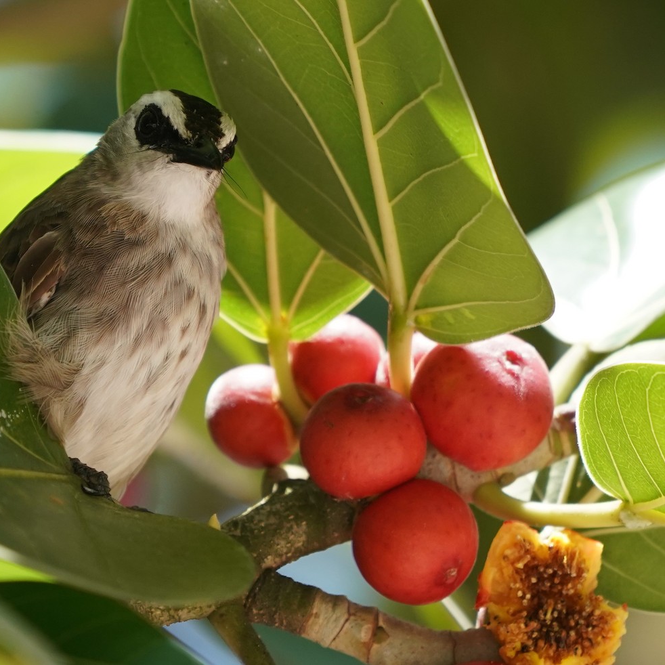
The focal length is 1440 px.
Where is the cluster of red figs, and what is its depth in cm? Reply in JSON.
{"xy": [393, 439], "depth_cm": 31.6}
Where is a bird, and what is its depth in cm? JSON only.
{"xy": [121, 281], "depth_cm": 39.7}
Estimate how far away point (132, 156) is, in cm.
44.1
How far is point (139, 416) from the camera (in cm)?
39.8
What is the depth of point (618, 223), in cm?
40.3
